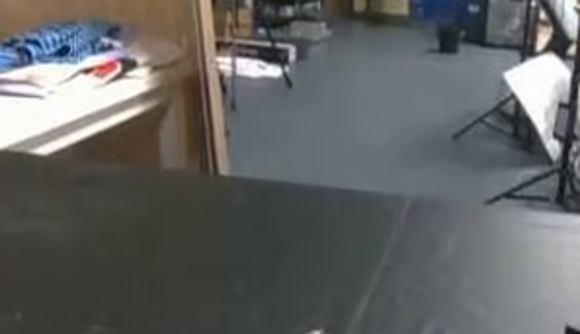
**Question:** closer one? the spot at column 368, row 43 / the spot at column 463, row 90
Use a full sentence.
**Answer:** Of the spot at column 368, row 43 and the spot at column 463, row 90, the one in front from the camera's view is the spot at column 463, row 90.

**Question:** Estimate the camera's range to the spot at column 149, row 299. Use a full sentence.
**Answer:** In camera coordinates, the spot at column 149, row 299 has a depth of 0.49 metres.

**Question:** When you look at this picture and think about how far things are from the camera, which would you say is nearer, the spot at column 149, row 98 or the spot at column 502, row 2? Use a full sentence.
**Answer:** Of the spot at column 149, row 98 and the spot at column 502, row 2, the one in front from the camera's view is the spot at column 149, row 98.

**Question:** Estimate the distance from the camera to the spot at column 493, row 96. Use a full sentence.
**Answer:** The spot at column 493, row 96 is at a depth of 4.23 metres.

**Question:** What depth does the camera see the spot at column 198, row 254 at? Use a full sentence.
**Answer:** The picture puts the spot at column 198, row 254 at a depth of 0.55 metres.

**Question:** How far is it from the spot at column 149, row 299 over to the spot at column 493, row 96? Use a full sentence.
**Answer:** The spot at column 493, row 96 lies at a distance from the spot at column 149, row 299 of about 4.07 metres.

